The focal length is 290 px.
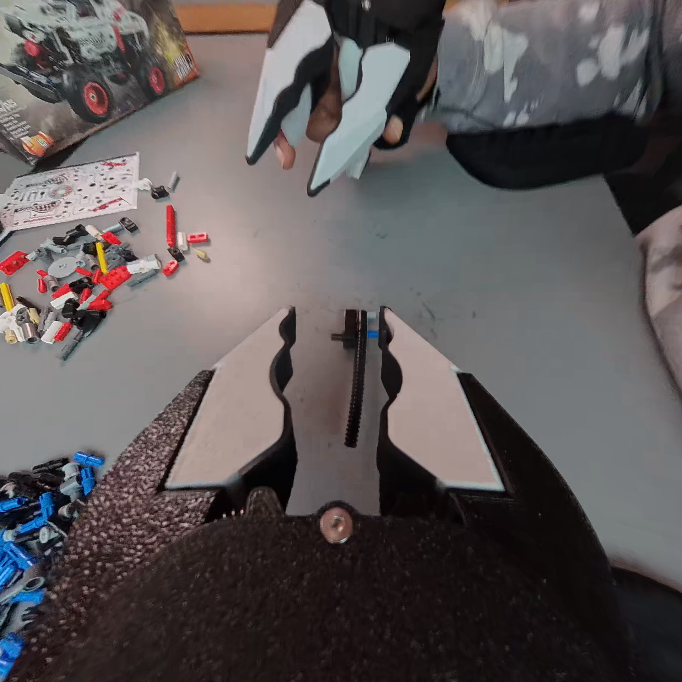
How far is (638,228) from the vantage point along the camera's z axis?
258 millimetres

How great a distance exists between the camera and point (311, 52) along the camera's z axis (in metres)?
0.171

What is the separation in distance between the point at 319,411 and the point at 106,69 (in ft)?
1.571

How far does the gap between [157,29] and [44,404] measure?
0.469 meters

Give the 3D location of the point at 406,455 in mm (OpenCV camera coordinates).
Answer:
(16, 27, 68)

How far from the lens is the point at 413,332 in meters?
0.114

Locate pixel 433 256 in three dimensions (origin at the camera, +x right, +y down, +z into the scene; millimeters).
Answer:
(77, -71, 239)

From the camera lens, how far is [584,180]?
27.5cm

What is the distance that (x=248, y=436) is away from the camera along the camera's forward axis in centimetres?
7.2

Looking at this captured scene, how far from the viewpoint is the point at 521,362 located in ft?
0.625

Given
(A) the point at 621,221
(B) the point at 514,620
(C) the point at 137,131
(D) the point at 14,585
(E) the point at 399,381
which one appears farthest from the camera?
(C) the point at 137,131

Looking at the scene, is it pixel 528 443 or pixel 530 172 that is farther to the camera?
pixel 530 172

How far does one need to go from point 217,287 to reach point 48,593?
189 millimetres

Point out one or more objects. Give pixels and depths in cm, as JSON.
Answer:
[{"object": "grey table", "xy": [480, 280], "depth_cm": 22.5}]

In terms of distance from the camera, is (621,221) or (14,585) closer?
(14,585)

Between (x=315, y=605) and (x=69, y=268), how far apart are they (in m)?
0.322

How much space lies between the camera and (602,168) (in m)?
0.272

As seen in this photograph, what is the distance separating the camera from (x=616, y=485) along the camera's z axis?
0.154 metres
